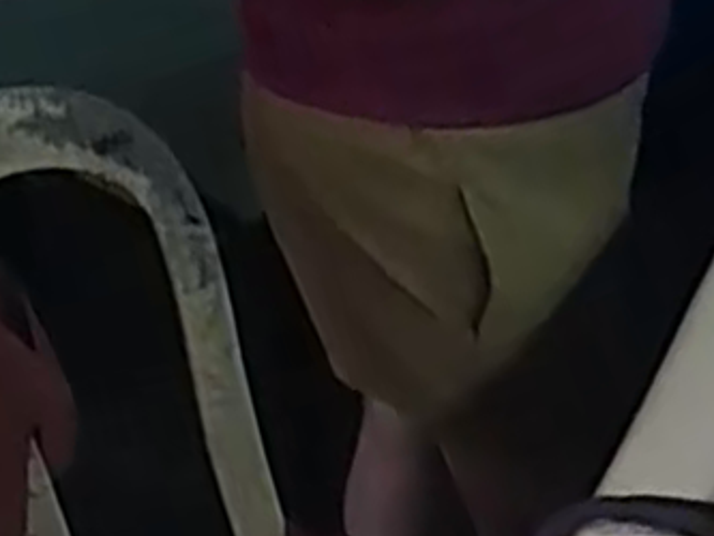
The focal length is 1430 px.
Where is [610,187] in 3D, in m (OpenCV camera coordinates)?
(0.160, -0.051, 0.954)

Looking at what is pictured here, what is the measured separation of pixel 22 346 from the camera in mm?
817

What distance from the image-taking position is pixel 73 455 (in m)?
0.89

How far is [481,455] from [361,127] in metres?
0.23

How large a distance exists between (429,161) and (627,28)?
5.47 inches

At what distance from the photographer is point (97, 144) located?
866 millimetres

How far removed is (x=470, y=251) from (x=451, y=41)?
137 millimetres

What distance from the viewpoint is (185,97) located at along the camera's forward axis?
1.24 metres

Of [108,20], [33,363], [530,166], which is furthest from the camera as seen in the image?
[108,20]

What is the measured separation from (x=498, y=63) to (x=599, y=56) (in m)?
0.07

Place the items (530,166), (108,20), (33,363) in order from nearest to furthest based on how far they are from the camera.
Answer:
1. (33,363)
2. (530,166)
3. (108,20)

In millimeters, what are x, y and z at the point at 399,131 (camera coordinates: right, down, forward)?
(25, -83, 897)

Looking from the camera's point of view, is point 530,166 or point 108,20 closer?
point 530,166

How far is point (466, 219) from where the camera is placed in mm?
903

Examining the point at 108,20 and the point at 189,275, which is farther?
the point at 108,20

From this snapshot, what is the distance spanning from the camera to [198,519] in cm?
96.0

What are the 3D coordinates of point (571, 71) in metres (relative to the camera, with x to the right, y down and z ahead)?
(0.130, -0.120, 0.915)

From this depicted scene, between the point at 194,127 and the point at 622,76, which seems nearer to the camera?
the point at 622,76

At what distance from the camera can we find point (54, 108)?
87.5 centimetres

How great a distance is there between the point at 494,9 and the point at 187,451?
1.133ft

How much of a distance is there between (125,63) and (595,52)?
468 mm

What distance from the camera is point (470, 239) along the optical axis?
91.3 centimetres

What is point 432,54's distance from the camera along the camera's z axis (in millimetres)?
859
